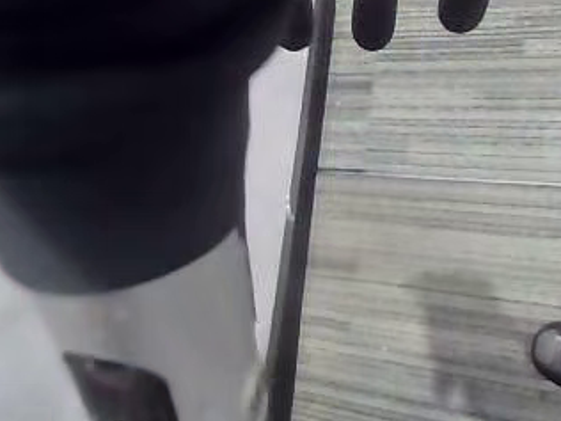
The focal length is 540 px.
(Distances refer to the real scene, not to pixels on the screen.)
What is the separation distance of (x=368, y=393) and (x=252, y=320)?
0.61m

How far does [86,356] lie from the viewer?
6.6 centimetres

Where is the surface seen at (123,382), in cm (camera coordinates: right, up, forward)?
(-1.9, -2.1, 6.9)

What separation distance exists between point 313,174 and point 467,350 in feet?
0.96

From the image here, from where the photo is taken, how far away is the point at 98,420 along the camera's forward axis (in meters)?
0.07

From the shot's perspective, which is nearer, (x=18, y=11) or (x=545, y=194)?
(x=18, y=11)

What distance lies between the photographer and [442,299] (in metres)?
0.63

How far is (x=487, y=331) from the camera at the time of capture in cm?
60.5

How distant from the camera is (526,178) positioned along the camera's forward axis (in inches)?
24.13

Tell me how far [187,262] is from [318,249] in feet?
2.14

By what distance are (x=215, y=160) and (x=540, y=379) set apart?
2.021ft

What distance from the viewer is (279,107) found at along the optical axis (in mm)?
658

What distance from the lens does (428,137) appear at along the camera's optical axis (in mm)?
674

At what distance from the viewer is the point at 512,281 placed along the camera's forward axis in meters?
0.60

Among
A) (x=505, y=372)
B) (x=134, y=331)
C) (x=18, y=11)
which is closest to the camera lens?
(x=18, y=11)

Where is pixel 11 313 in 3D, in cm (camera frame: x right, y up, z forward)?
(-16.8, -6.4, 35.7)

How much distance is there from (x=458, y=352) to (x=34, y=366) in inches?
17.40

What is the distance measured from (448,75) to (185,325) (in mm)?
673

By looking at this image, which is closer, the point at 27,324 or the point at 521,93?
the point at 27,324

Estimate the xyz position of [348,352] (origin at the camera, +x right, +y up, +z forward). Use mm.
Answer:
(85, -175, 671)

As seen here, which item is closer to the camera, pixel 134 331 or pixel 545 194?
pixel 134 331

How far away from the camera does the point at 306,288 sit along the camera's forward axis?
2.329ft

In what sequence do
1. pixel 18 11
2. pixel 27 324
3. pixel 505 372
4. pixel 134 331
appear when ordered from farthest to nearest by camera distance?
1. pixel 505 372
2. pixel 27 324
3. pixel 134 331
4. pixel 18 11
